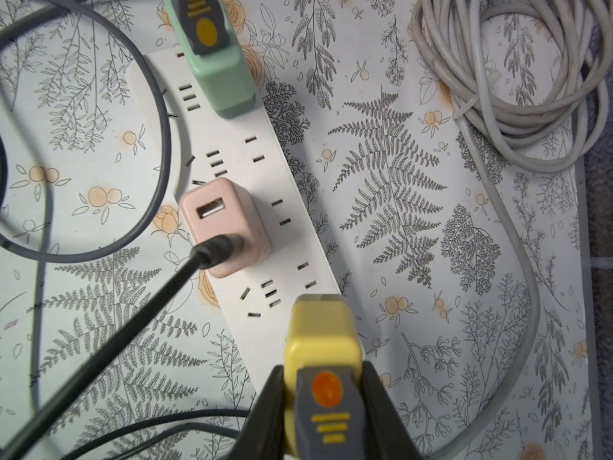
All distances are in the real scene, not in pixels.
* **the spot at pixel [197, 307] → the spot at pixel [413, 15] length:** 28.0 centimeters
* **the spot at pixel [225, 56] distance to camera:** 12.1 centimeters
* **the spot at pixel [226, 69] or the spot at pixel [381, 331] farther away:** the spot at pixel [381, 331]
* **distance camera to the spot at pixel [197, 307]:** 18.5 centimeters
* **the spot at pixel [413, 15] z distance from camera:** 21.6 centimeters
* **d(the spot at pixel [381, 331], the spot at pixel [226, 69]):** 19.3 centimeters
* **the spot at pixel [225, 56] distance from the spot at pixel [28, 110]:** 15.6 centimeters
